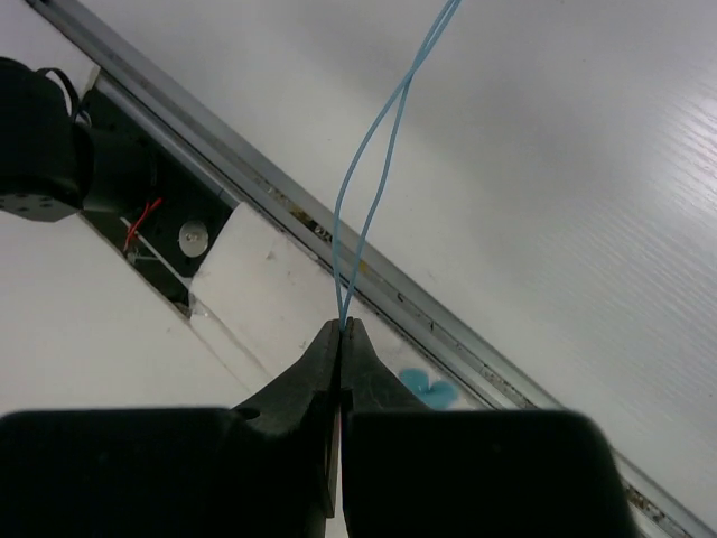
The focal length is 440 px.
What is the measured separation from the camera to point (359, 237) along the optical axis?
0.303m

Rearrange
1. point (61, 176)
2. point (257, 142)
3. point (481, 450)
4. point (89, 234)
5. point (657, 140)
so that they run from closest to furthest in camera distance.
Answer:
1. point (481, 450)
2. point (657, 140)
3. point (61, 176)
4. point (257, 142)
5. point (89, 234)

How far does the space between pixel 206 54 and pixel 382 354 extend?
0.898 ft

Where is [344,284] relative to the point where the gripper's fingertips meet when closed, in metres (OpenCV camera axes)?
(-0.006, -0.011, 0.157)

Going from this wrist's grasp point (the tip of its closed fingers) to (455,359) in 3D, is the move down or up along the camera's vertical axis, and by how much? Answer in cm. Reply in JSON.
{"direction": "down", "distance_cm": 3.5}

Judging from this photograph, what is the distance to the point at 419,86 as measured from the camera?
0.284 meters

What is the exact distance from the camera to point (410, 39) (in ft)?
0.935

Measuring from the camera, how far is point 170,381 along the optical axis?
1.224 ft

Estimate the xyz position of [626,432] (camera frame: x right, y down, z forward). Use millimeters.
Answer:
(146, 88, 240)

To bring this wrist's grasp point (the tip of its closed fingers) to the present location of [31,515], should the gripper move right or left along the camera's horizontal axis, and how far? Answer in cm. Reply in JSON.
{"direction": "left", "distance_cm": 1.7}

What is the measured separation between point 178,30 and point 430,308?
1.007ft

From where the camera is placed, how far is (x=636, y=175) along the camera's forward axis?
0.776 ft

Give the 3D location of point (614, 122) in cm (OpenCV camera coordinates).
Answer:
(13.9, -8.2, 24.0)

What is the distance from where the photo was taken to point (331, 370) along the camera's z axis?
0.100 meters

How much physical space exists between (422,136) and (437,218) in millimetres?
54

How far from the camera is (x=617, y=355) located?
0.792ft

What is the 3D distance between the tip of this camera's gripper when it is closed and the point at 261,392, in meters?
0.063

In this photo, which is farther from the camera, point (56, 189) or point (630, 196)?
point (56, 189)

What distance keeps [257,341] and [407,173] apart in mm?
166

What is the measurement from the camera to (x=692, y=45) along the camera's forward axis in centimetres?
22.5

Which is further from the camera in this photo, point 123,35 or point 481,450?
point 123,35

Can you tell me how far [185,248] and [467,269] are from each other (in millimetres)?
228

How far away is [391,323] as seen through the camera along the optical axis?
0.964 ft

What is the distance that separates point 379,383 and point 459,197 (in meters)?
0.205

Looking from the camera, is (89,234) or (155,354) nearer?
(155,354)

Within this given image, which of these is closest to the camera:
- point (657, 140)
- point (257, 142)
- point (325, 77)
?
point (657, 140)

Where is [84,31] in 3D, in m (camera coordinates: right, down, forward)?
(-0.255, -0.222, 0.404)
